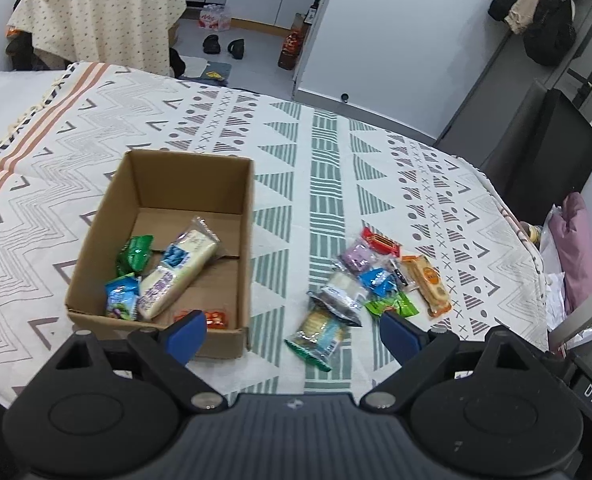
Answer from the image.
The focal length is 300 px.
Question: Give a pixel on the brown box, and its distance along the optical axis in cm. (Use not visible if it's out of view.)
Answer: [169, 232], 33.9 centimeters

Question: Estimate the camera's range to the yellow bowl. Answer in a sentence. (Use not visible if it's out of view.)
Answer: not visible

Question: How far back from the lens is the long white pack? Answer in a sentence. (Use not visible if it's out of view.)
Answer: That's 27.8 centimeters.

